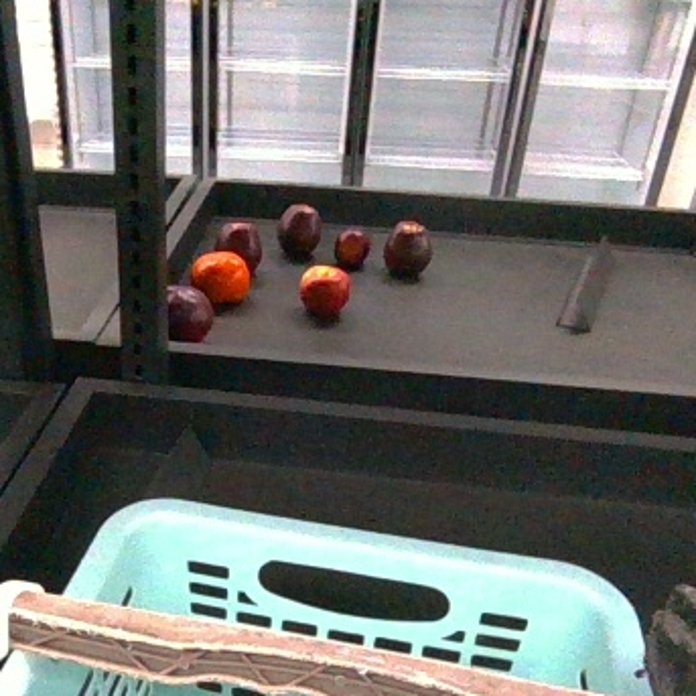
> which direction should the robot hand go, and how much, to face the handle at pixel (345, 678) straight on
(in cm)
right 2.4; down 12.7
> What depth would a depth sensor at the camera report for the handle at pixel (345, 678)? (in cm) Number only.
25.9
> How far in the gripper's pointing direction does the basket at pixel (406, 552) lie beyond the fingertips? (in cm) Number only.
26.8
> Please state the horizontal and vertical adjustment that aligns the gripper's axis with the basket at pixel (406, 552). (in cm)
right 8.0; down 20.1
